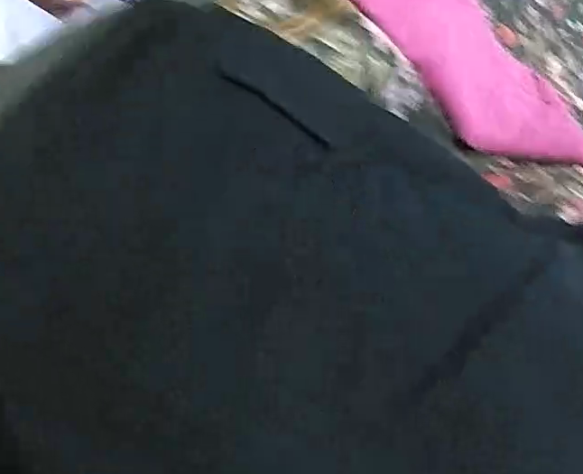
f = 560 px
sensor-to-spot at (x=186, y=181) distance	0.140 m
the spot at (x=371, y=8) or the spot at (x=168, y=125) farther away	The spot at (x=371, y=8)
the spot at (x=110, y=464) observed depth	0.091 m
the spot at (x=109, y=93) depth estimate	0.146 m
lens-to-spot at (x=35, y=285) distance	0.105 m
